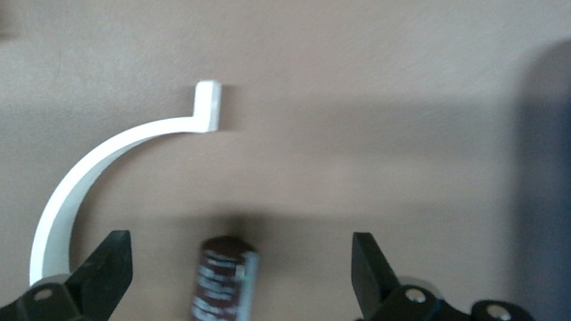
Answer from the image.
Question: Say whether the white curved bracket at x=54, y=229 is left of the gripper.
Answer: yes

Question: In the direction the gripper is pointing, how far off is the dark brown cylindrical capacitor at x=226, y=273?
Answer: 0.016 m

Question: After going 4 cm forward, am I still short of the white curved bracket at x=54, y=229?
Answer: no

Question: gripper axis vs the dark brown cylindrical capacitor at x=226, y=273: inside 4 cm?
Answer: yes

